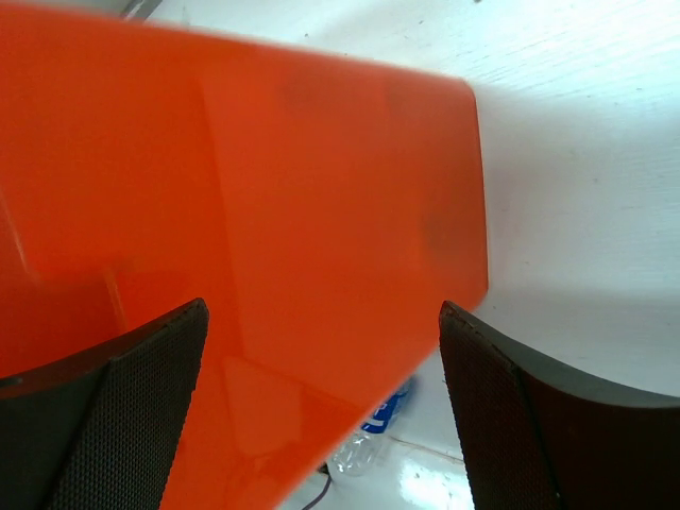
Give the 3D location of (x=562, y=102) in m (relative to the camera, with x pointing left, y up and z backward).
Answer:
(-0.177, 0.126, -0.327)

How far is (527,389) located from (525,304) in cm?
34.5

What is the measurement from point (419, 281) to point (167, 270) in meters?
0.191

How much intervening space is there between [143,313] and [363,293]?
0.132 metres

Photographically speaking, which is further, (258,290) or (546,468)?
(258,290)

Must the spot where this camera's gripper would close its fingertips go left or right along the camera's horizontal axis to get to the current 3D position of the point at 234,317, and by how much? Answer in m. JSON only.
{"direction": "left", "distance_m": 0.039}

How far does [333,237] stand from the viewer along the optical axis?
228 mm

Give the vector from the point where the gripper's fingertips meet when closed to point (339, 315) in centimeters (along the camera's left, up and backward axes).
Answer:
(-0.6, -1.3, -8.3)

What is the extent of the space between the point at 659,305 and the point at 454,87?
0.238 metres

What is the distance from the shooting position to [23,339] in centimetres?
12.0

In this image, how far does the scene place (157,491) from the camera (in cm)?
10.8

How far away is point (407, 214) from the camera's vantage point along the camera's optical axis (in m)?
0.286

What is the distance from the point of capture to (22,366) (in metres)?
0.120

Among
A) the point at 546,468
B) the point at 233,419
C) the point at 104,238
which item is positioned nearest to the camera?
the point at 546,468

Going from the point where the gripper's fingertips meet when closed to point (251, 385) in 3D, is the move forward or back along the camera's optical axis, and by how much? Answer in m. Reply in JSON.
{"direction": "forward", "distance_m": 0.036}

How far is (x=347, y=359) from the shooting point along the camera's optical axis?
239mm

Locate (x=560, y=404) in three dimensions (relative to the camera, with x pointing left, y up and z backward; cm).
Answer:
(-3.6, -2.3, -6.8)

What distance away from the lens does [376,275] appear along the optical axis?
260mm

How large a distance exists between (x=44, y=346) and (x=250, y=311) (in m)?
0.078

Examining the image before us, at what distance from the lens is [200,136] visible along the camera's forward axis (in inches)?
6.40

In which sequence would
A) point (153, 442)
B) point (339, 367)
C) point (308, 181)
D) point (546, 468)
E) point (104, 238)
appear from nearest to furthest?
point (546, 468)
point (153, 442)
point (104, 238)
point (308, 181)
point (339, 367)

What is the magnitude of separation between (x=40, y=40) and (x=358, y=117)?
0.505 feet

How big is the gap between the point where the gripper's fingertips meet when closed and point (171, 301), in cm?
5.8

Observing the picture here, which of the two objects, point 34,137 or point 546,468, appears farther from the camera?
point 34,137

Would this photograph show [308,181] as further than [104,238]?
Yes

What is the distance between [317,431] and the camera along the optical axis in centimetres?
21.8

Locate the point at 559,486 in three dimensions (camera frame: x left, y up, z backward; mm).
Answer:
(-37, -38, -70)
